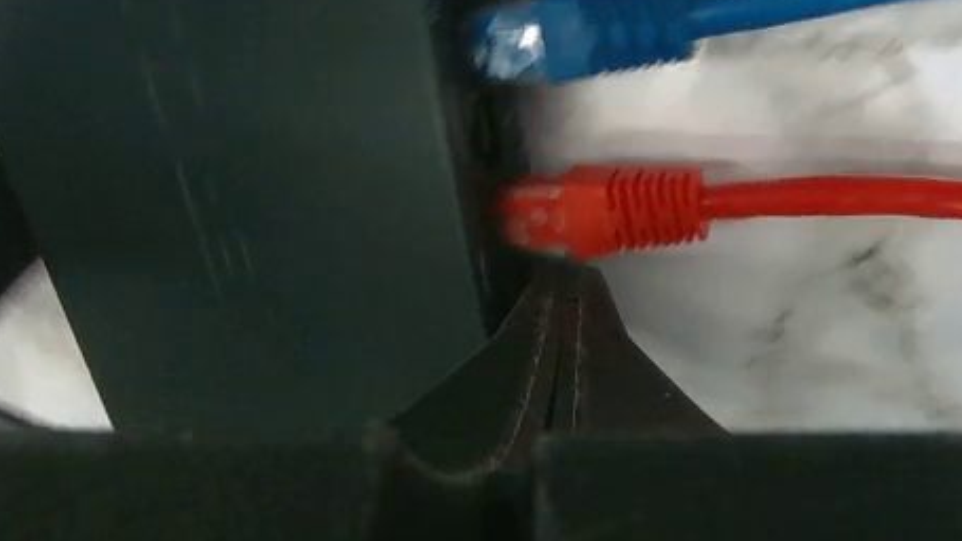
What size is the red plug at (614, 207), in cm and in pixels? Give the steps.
Physical size: about 3.3 cm
Opposite edges: (503, 228), (703, 192)
Size in pixels = sqrt((703 - 503)^2 + (228 - 192)^2) = 203 px
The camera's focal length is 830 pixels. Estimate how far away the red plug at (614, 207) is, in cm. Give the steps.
Depth = focal length * physical size / size in pixels = 830 * 3.3 / 203 = 13.5 cm
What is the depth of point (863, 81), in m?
0.123
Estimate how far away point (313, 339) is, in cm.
14.6
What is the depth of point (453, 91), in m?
0.124
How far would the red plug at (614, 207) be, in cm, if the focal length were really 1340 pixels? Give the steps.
Depth = focal length * physical size / size in pixels = 1340 * 3.3 / 203 = 21.8 cm
